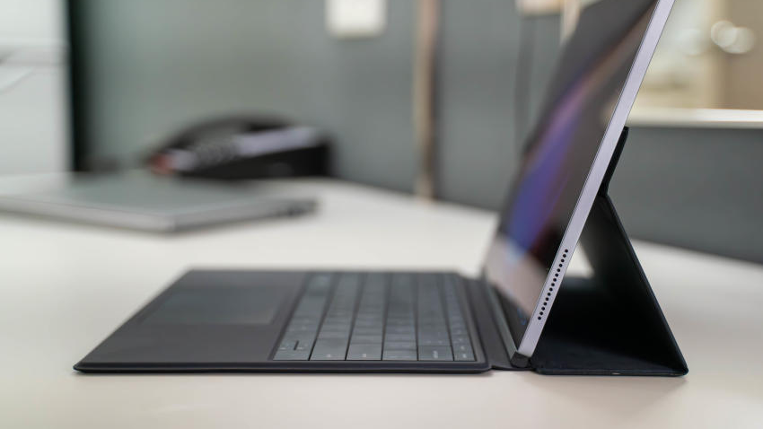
1. Estimate the camera's range to the black folio case. Roughly is fine. Don't use digits.
Eighteen inches
2. How far away from the viewer does the trackpad sit? Roughly is fine. Don't use digits.
Twenty inches
3. what is distance of the tablet screen to the camera
Roughly is fine. Don't use digits.
Nineteen inches
